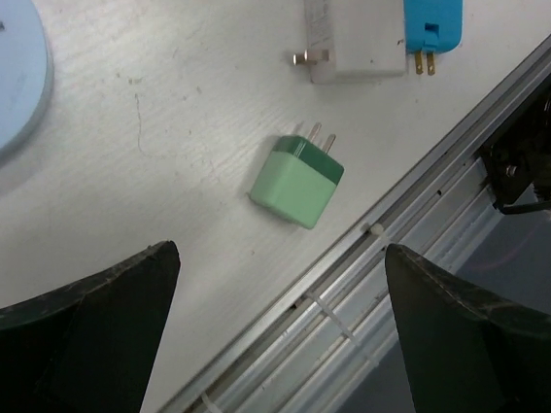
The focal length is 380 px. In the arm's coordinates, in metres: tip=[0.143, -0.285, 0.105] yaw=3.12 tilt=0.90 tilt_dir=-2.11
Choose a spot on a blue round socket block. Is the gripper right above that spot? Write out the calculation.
Blue round socket block: at (21, 60)
Spot straight below the gripper: (205, 220)
Error right in the image ≈ -0.082 m
Error up in the image ≈ 0.074 m
Image right, in the arm's axes = (cos(yaw), sin(yaw)) = (cos(3.12), sin(3.12)) = (-1.000, 0.022)
Image up, in the arm's axes = (-sin(yaw), cos(yaw)) = (-0.022, -1.000)
Move = error right × image right + error up × image up = -0.082 × (-1.000, 0.022) + 0.074 × (-0.022, -1.000) = (0.080, -0.076) m
Goal = tip + move = (0.143, -0.285) + (0.080, -0.076) = (0.223, -0.361) m
Distance to move = √(0.080² + (-0.076)²) = 0.110 m
Lined up (within 0.02 m)? 0.110 ≥ 0.02, so no
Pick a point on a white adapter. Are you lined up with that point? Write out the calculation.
White adapter: at (354, 20)
Spot straight below the gripper: (205, 220)
Error right in the image ≈ 0.081 m
Error up in the image ≈ 0.116 m
Image right, in the arm's axes = (cos(yaw), sin(yaw)) = (cos(3.12), sin(3.12)) = (-1.000, 0.022)
Image up, in the arm's axes = (-sin(yaw), cos(yaw)) = (-0.022, -1.000)
Move = error right × image right + error up × image up = 0.081 × (-1.000, 0.022) + 0.116 × (-0.022, -1.000) = (-0.084, -0.114) m
Goal = tip + move = (0.143, -0.285) + (-0.084, -0.114) = (0.059, -0.399) m
Distance to move = √((-0.084)² + (-0.114)²) = 0.142 m
Lined up (within 0.02 m)? 0.142 ≥ 0.02, so no
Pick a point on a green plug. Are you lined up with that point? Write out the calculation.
Green plug: at (297, 179)
Spot straight below the gripper: (205, 220)
Error right in the image ≈ 0.045 m
Error up in the image ≈ 0.024 m
Image right, in the arm's axes = (cos(yaw), sin(yaw)) = (cos(3.12), sin(3.12)) = (-1.000, 0.022)
Image up, in the arm's axes = (-sin(yaw), cos(yaw)) = (-0.022, -1.000)
Move = error right × image right + error up × image up = 0.045 × (-1.000, 0.022) + 0.024 × (-0.022, -1.000) = (-0.046, -0.023) m
Goal = tip + move = (0.143, -0.285) + (-0.046, -0.023) = (0.097, -0.308) m
Distance to move = √((-0.046)² + (-0.023)²) = 0.051 m
Lined up (within 0.02 m)? 0.051 ≥ 0.02, so no
